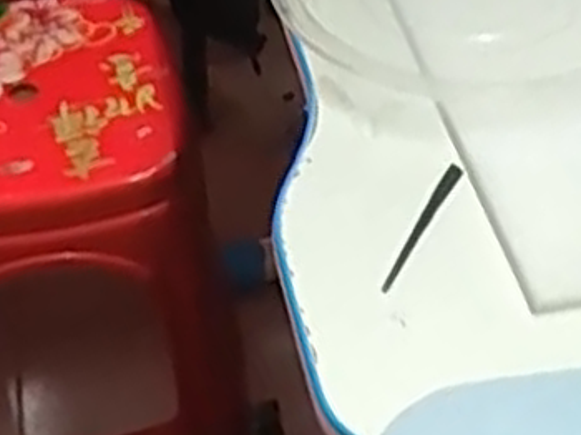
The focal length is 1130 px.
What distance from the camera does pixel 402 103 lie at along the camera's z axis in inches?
24.06

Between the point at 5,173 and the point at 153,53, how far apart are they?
17.4cm

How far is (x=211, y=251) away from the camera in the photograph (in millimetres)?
968

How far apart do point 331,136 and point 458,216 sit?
8.3 cm

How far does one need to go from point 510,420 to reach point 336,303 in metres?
0.14

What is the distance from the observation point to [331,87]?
24.64 inches

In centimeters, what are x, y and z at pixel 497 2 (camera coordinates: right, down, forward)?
(12.0, -12.5, 65.1)

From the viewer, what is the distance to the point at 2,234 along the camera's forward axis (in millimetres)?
884

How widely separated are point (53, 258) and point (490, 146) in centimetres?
42.9

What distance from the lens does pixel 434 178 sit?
0.58 metres

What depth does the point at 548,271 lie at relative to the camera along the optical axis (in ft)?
1.77

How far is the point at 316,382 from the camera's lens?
505 millimetres

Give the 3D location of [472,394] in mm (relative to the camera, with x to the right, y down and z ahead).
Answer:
(64, 62, 410)

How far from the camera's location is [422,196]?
0.57 m

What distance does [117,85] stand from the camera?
3.111 ft

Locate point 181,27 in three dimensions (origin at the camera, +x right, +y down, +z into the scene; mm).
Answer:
(-144, -251, 1475)
